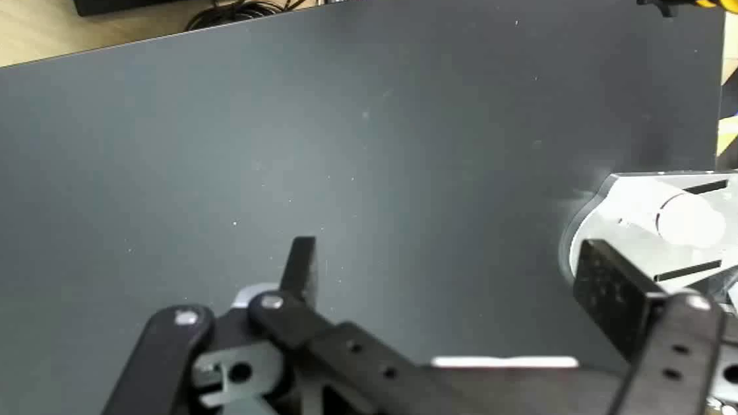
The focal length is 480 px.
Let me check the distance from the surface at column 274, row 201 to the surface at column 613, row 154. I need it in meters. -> 0.413
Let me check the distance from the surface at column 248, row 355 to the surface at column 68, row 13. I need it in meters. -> 1.302
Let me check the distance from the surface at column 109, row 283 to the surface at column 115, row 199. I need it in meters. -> 0.102
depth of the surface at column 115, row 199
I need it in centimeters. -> 52.2
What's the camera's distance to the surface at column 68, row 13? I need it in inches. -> 43.8
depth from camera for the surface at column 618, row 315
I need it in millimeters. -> 136
